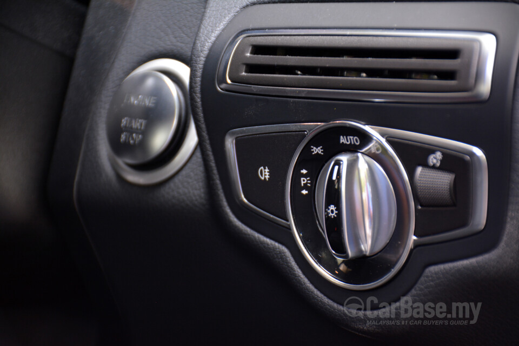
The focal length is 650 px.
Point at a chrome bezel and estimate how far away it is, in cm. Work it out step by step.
Location: (381, 132)
Edges: (227, 154), (487, 191)
Apparent size = sqrt((487 - 227)**2 + (191 - 154)**2) = 263 px
Real size ~ 9.2 cm
Distance from the camera = focal length * real size / apparent size = 650 * 9.2 / 263 = 22.7 cm
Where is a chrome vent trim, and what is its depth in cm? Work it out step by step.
Location: (361, 64)
Edges: (221, 64), (491, 66)
Apparent size = sqrt((491 - 221)**2 + (66 - 64)**2) = 270 px
Real size ~ 10.1 cm
Distance from the camera = focal length * real size / apparent size = 650 * 10.1 / 270 = 24.3 cm
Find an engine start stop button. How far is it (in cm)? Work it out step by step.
Location: (144, 117)
Edges: (127, 164), (161, 73)
Apparent size = sqrt((161 - 127)**2 + (164 - 73)**2) = 97 px
Real size ~ 4.6 cm
Distance from the camera = focal length * real size / apparent size = 650 * 4.6 / 97 = 30.8 cm
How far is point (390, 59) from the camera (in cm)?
23.8
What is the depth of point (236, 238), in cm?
28.7
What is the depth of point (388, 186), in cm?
23.9
